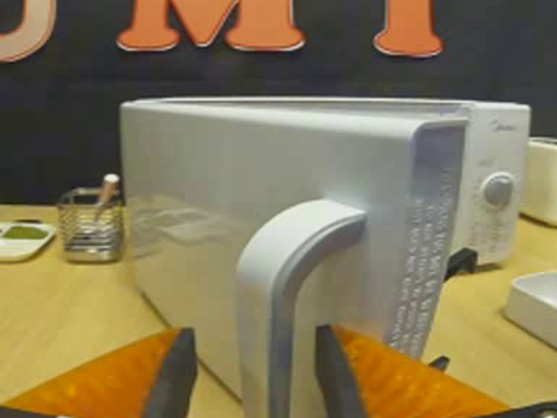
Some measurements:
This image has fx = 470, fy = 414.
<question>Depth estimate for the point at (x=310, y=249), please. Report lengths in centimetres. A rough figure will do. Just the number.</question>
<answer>16</answer>
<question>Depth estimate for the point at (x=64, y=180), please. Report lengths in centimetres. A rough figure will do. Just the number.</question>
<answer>94</answer>
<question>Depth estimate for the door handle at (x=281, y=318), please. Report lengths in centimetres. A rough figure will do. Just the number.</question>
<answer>16</answer>
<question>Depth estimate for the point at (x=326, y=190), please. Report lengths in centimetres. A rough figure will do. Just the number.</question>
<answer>18</answer>
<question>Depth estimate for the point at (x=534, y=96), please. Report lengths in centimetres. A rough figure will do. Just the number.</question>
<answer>104</answer>
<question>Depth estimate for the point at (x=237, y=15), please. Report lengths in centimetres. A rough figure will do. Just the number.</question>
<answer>86</answer>
